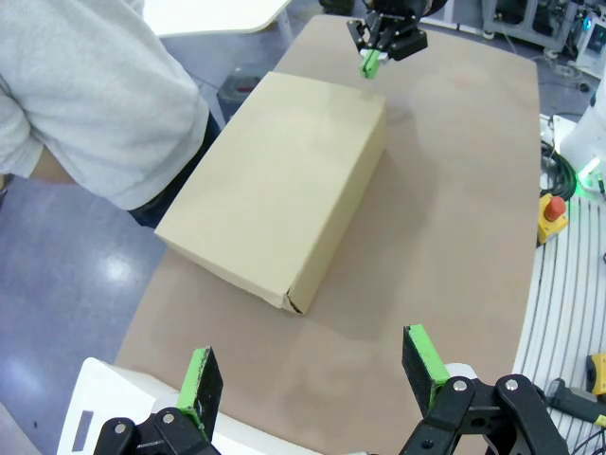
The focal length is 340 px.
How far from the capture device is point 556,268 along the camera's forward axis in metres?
0.564

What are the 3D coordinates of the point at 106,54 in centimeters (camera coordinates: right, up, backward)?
(-35.4, 32.0, -48.8)

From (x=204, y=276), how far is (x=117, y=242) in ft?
5.066

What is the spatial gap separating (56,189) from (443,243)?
262.8 centimetres

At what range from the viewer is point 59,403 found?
1.465 metres

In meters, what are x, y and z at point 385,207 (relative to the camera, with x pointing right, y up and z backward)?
(0.133, 0.042, -0.546)

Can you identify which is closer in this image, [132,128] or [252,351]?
[252,351]

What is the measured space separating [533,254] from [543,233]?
0.124m

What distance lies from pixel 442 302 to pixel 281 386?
26.3 centimetres

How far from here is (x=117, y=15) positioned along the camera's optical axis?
47.9 centimetres

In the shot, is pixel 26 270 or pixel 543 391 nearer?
pixel 543 391

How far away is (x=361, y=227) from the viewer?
540 millimetres

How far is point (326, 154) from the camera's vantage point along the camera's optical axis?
461 mm

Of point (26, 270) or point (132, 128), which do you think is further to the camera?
point (26, 270)

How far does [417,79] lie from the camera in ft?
2.146

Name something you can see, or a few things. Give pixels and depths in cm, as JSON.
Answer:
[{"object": "box", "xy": [276, 185], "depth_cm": 45.1}]

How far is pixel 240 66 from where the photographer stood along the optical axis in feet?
4.769

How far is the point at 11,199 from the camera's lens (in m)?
2.194
